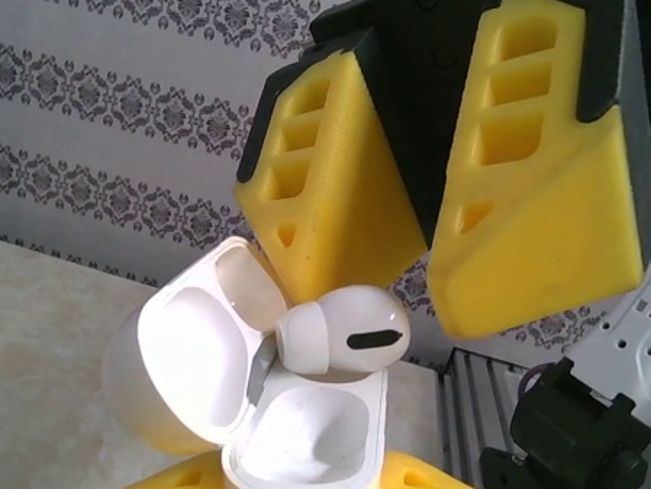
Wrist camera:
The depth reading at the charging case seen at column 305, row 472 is 3.0 inches.
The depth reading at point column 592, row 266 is 3.7 inches.
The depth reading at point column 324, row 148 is 4.8 inches.
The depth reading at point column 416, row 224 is 6.3 inches.
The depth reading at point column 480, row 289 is 3.6 inches.
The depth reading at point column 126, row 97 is 28.8 inches.
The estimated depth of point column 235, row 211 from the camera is 29.7 inches.
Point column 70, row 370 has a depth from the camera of 20.4 inches.
